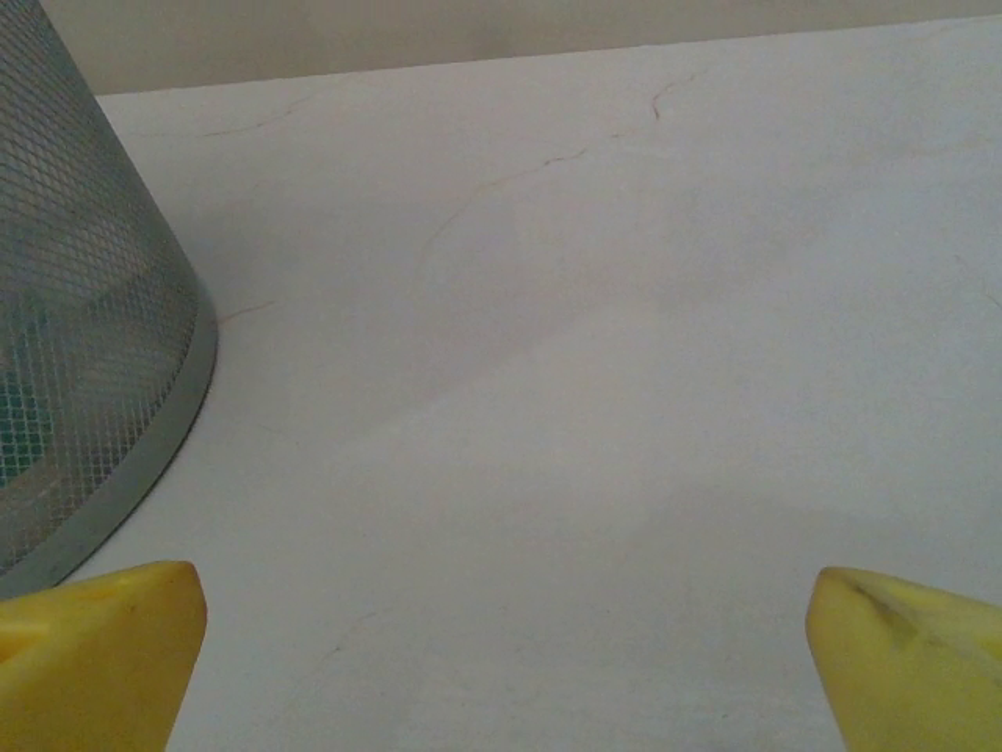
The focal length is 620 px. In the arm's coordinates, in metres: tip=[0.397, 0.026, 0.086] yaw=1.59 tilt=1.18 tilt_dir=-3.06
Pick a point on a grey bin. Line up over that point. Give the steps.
Grey bin: pixel (105, 312)
Going straight down, the gripper lands at: (544, 707)
Offset right in the image: about -0.134 m
Offset up in the image: about 0.107 m
Image right, in the arm's axes = (cos(yaw), sin(yaw)) = (cos(1.59), sin(1.59)) = (-0.019, 1.000)
Image up, in the arm's axes = (-sin(yaw), cos(yaw)) = (-1.000, -0.019)
Move = offset right * image right + offset up * image up = -0.134 * (-0.019, 1.000) + 0.107 * (-1.000, -0.019) = (-0.104, -0.136) m
Goal = tip + move = (0.397, 0.026) + (-0.104, -0.136) = (0.293, -0.110) m
Length of the move = sqrt((-0.104)^2 + (-0.136)^2) = 0.171 m
Lined up before the move (within 0.02 m)? 0.171 >= 0.02, so no
